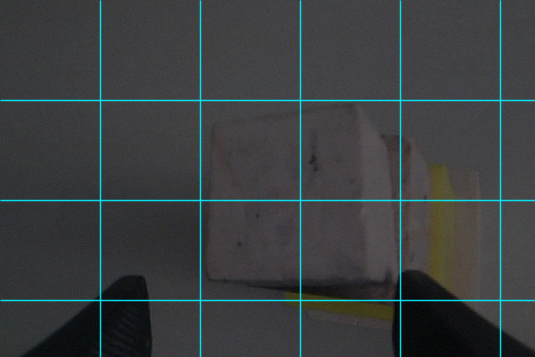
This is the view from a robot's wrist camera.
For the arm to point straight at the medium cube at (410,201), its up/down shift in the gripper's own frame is 1.5 centimeters up.
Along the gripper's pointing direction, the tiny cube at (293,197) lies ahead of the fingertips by 0.5 centimeters.
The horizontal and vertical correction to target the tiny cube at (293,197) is 0.5 centimeters right and 2.7 centimeters up.
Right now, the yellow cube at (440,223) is 9.4 centimeters from the gripper tips.
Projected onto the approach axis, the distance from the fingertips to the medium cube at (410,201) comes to 3.0 centimeters.
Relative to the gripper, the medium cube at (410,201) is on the right.
